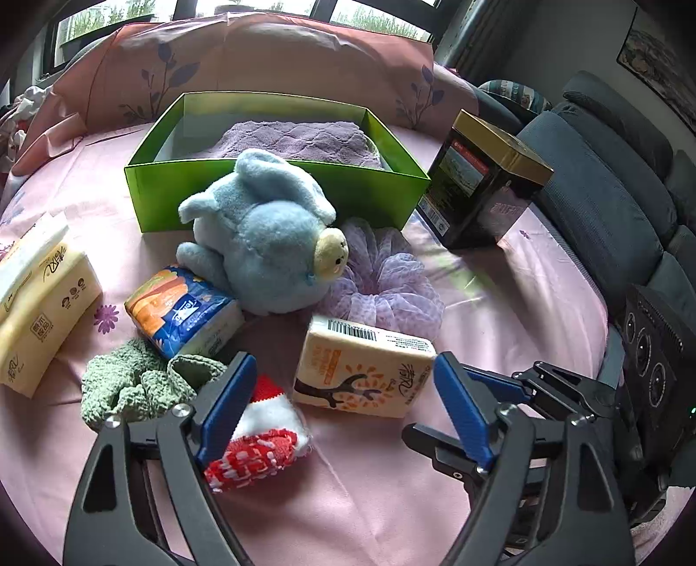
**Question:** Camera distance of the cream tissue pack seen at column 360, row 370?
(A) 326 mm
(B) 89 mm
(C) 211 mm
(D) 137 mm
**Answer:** D

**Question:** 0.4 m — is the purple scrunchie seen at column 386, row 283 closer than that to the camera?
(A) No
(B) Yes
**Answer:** B

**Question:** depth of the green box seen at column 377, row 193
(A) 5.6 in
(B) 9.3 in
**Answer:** B

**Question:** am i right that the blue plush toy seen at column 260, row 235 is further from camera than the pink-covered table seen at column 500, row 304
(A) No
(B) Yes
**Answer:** A

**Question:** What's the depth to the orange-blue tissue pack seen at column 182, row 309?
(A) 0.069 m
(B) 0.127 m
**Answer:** B

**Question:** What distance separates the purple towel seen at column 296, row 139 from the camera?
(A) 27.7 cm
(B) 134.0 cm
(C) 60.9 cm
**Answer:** A

